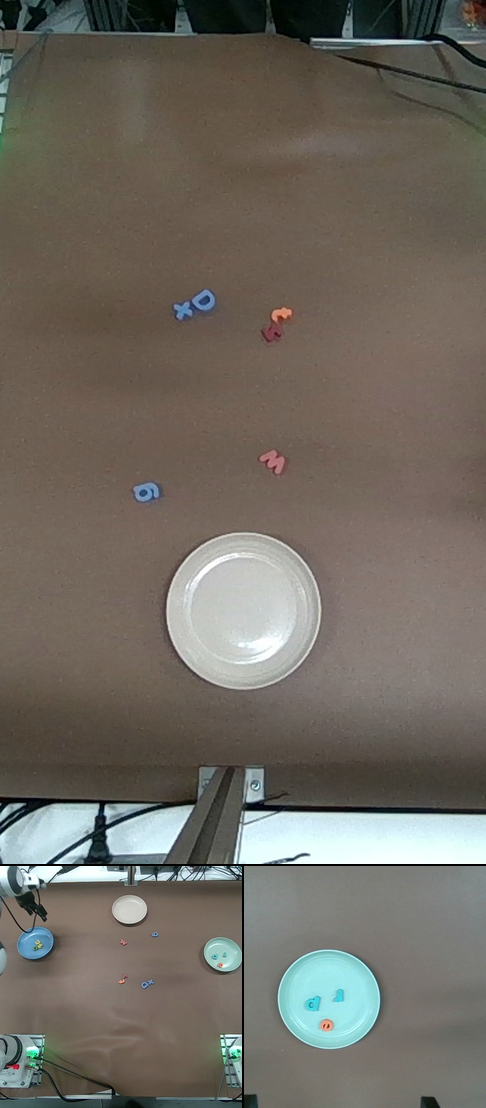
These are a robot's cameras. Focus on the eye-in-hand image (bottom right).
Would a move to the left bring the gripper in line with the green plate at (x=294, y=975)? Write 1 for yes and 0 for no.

1

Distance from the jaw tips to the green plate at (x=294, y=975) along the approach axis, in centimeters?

Something like 38.9 centimeters.

